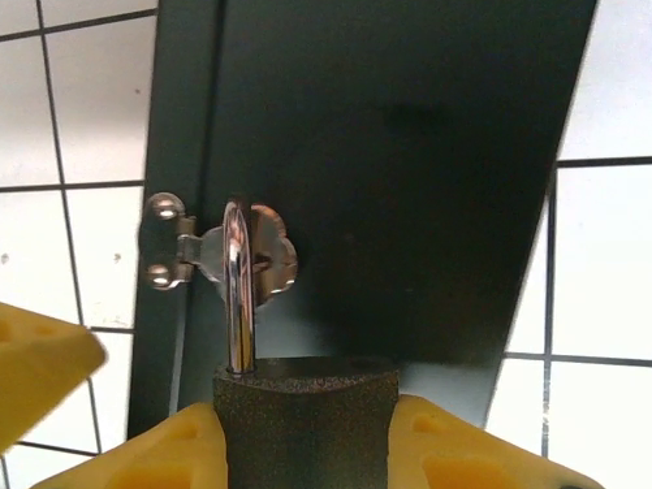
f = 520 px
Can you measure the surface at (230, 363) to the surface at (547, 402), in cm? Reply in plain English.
Looks like 24.3 cm.

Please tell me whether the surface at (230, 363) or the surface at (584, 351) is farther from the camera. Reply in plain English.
The surface at (584, 351).

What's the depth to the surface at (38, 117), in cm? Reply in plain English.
33.1 cm or so.

